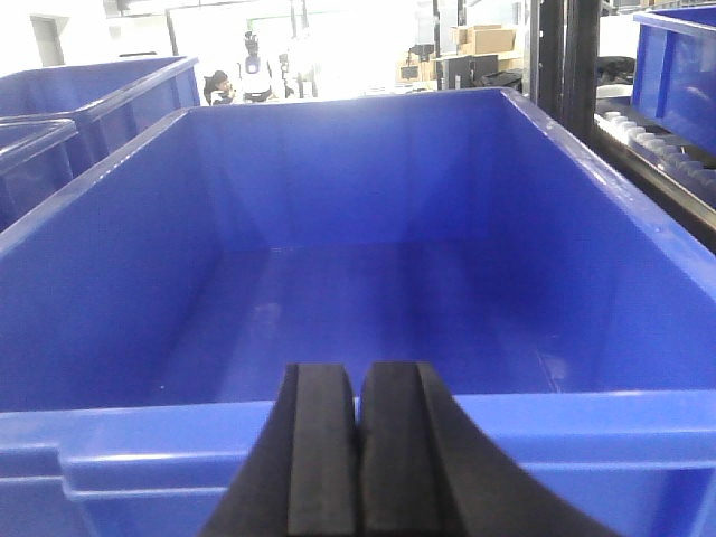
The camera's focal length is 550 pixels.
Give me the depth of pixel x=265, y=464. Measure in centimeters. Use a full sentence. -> Pixel x=265, y=464 appears at a camera distance of 8 cm.
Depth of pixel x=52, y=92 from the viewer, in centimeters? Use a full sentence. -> Pixel x=52, y=92 has a depth from the camera of 102 cm.
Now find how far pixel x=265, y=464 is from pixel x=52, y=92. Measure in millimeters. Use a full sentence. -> Pixel x=52, y=92 and pixel x=265, y=464 are 1128 mm apart.
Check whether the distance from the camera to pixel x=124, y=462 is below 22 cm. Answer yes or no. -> Yes
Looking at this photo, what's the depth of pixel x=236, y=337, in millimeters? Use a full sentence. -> From the viewpoint of this photo, pixel x=236, y=337 is 488 mm away.
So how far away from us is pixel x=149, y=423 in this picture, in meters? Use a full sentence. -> The depth of pixel x=149, y=423 is 0.17 m.
